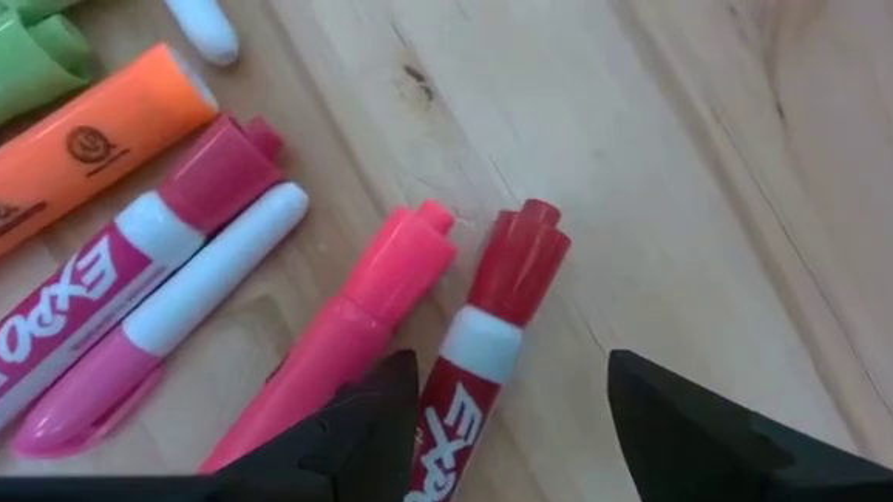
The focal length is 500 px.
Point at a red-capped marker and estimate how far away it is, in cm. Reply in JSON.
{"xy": [527, 249], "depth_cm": 11.0}
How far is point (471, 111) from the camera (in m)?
0.128
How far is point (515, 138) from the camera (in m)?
0.128
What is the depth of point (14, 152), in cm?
10.9
